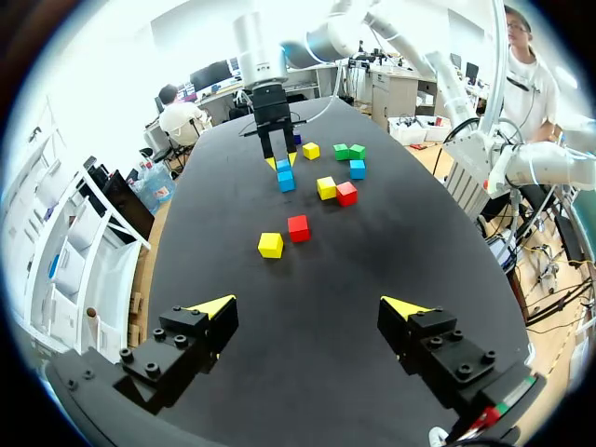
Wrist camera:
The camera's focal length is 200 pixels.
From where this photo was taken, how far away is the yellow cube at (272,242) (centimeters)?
Approximately 30.2 cm.
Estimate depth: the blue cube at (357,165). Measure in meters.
Somewhere near 0.392 m.
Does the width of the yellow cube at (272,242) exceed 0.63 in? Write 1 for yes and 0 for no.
1
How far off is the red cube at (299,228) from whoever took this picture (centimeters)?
31.2 cm from the camera.
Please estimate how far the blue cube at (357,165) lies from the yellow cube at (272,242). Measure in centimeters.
Best guess: 24.0 cm.
